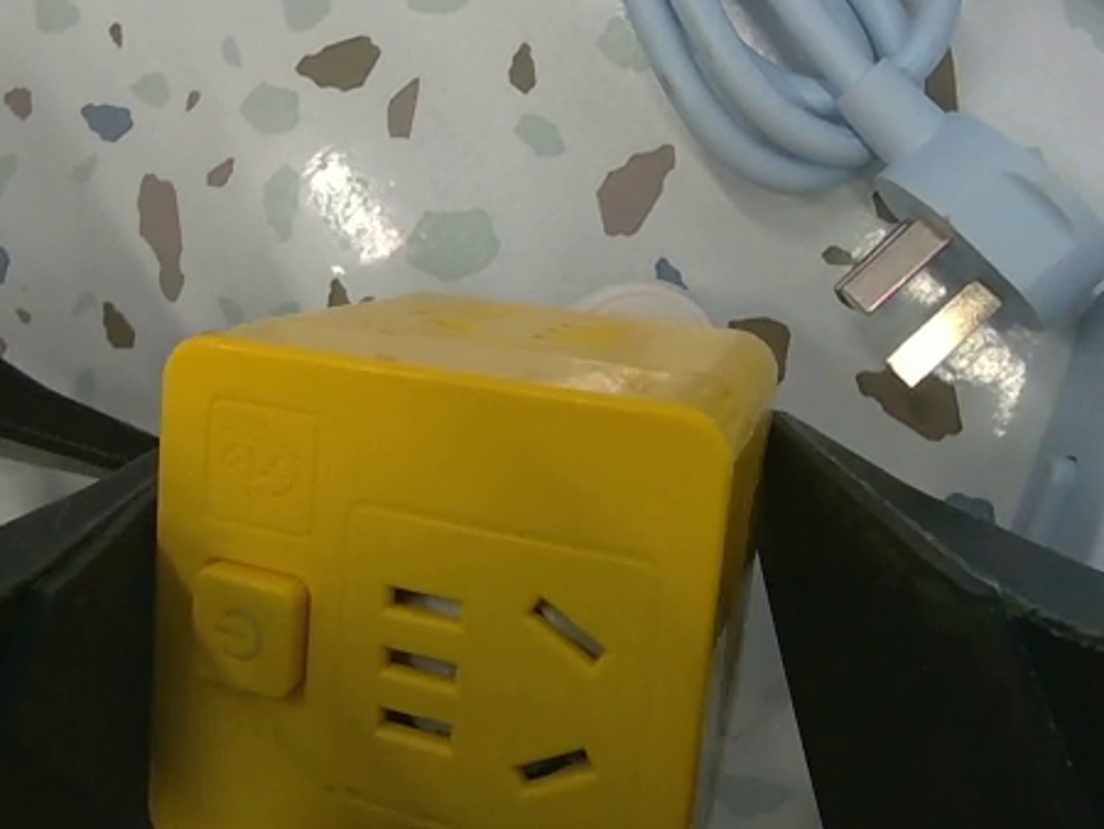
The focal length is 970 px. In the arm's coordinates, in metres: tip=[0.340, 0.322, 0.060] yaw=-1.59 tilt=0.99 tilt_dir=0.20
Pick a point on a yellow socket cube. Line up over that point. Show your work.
Yellow socket cube: at (442, 626)
Spot straight below the gripper: (498, 435)
Gap right in the image ≈ 0.014 m (measured in the arm's xy plane; from this camera angle, the point appears left of the landing spot)
Gap up in the image ≈ -0.016 m
Image right, in the arm's axes = (cos(yaw), sin(yaw)) = (cos(-1.59), sin(-1.59)) = (-0.019, -1.000)
Image up, in the arm's axes = (-sin(yaw), cos(yaw)) = (1.000, -0.019)
Move = gap right × image right + gap up × image up = 0.014 × (-0.019, -1.000) + (-0.016) × (1.000, -0.019) = (-0.016, -0.014) m
Goal = tip + move = (0.340, 0.322) + (-0.016, -0.014) = (0.324, 0.308) m
Distance to move = √((-0.016)² + (-0.014)²) = 0.021 m
Lined up before moving (within 0.02 m)? 0.021 ≥ 0.02, so no
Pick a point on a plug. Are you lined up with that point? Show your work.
Plug: at (977, 266)
Spot straight below the gripper: (498, 435)
Gap right in the image ≈ 0.072 m
Gap up in the image ≈ 0.026 m
Image right, in the arm's axes = (cos(yaw), sin(yaw)) = (cos(-1.59), sin(-1.59)) = (-0.019, -1.000)
Image up, in the arm's axes = (-sin(yaw), cos(yaw)) = (1.000, -0.019)
Move = gap right × image right + gap up × image up = 0.072 × (-0.019, -1.000) + 0.026 × (1.000, -0.019) = (0.025, -0.072) m
Goal = tip + move = (0.340, 0.322) + (0.025, -0.072) = (0.365, 0.250) m
Distance to move = √(0.025² + (-0.072)²) = 0.076 m
Lined up (within 0.02 m)? 0.076 ≥ 0.02, so no
